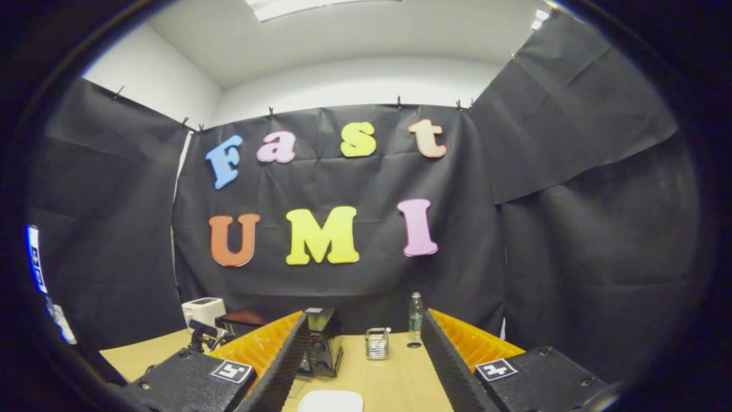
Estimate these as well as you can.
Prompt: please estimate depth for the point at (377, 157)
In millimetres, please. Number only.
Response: 1211

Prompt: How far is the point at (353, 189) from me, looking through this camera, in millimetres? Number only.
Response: 1166

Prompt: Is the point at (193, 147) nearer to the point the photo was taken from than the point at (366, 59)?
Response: yep

